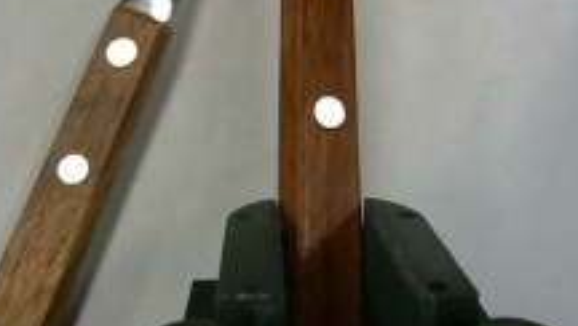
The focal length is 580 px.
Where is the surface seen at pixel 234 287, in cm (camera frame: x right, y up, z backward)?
(-0.7, -1.5, -7.1)

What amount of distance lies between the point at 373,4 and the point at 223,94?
4.3cm

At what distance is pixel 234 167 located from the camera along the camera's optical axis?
133 millimetres

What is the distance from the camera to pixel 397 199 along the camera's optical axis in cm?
13.3

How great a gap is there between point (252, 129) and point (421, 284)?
7.2 cm

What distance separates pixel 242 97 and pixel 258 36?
16 mm

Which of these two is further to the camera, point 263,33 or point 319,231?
point 263,33

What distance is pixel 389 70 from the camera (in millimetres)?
140

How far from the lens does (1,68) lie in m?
0.14

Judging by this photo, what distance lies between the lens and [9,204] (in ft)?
0.42

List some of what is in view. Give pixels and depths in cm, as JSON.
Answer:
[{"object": "knife", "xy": [322, 220], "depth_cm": 8.6}, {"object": "fork", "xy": [60, 220], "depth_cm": 11.8}]

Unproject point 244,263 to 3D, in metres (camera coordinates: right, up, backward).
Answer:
(-0.006, -0.013, -0.077)

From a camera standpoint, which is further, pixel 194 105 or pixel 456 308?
pixel 194 105

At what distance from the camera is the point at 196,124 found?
13.5cm

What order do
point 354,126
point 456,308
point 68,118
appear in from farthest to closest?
point 68,118, point 354,126, point 456,308

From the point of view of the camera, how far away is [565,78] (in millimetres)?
142

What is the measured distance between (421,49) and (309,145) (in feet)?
0.21

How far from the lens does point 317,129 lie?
0.291ft
